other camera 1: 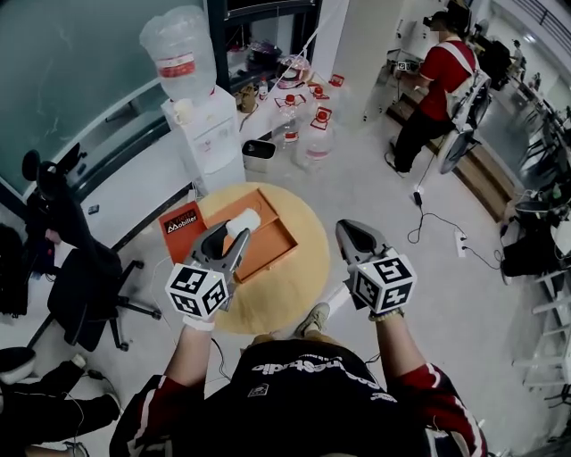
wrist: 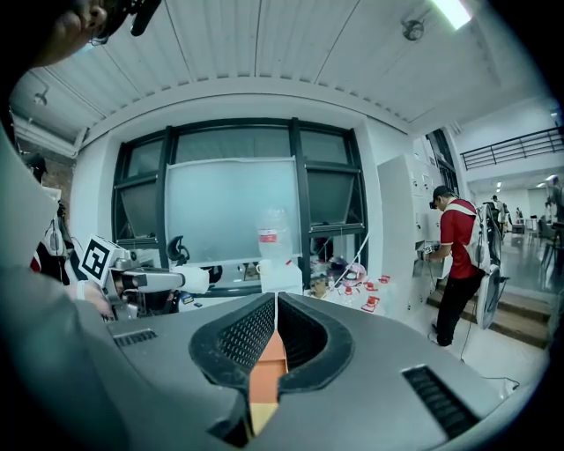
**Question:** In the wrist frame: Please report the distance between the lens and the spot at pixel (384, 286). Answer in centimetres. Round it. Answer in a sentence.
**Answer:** The camera is separated from the spot at pixel (384, 286) by 117 cm.

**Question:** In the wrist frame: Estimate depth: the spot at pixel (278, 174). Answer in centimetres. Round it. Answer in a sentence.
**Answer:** Relative to the camera, the spot at pixel (278, 174) sits at a depth of 155 cm.

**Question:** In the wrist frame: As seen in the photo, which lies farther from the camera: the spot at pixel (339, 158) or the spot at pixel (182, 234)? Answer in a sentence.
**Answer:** Between the spot at pixel (182, 234) and the spot at pixel (339, 158), the one that lies farther from the camera is the spot at pixel (339, 158).

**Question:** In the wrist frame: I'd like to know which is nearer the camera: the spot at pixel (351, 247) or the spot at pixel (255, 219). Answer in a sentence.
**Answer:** In the comparison between the spot at pixel (351, 247) and the spot at pixel (255, 219), the closer to the camera is the spot at pixel (255, 219).

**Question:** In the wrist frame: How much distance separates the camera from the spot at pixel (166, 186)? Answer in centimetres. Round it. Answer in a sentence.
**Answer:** The picture puts the spot at pixel (166, 186) at a depth of 127 cm.

